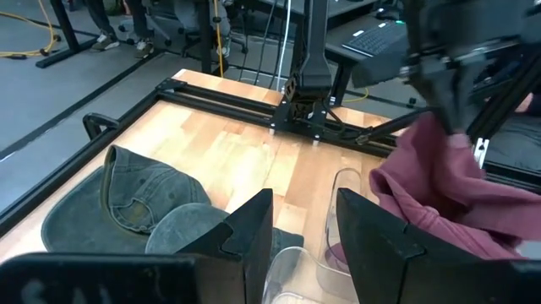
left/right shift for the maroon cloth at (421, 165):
Right by 17.2 cm
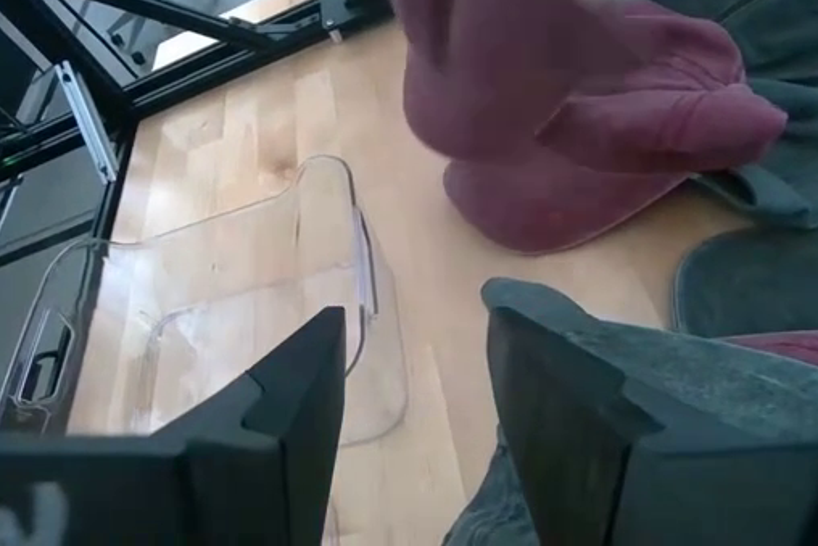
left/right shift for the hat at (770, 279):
Right by 22.1 cm
